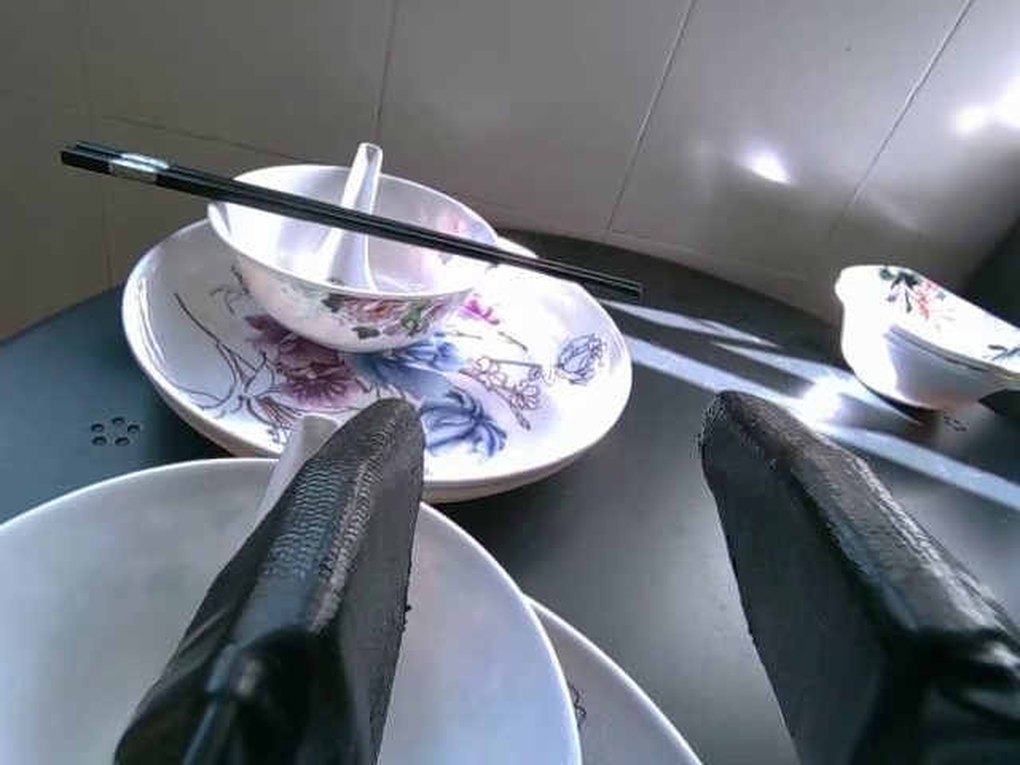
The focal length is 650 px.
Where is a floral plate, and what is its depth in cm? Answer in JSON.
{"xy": [518, 386], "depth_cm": 30.7}
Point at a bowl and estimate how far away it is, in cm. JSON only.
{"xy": [926, 349], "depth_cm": 40.5}
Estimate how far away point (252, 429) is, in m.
0.231
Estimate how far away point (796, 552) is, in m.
0.069
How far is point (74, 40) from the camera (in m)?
0.425
